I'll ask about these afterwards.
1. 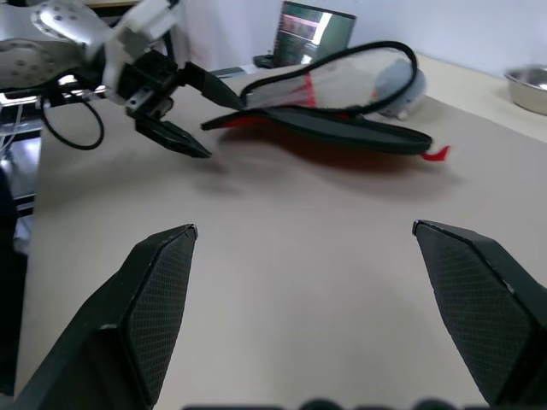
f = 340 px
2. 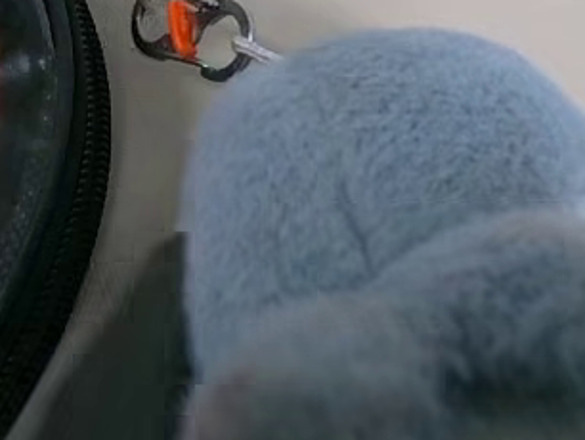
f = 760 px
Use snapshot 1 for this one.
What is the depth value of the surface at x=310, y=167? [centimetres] ~37.2 centimeters
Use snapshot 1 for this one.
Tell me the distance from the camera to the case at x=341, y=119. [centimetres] ~39.0 centimeters
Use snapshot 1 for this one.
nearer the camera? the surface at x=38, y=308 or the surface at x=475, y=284 the surface at x=475, y=284
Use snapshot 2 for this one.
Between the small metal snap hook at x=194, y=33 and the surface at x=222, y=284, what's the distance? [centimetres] ~10.3 centimeters
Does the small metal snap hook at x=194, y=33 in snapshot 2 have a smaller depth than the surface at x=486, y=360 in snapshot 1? no
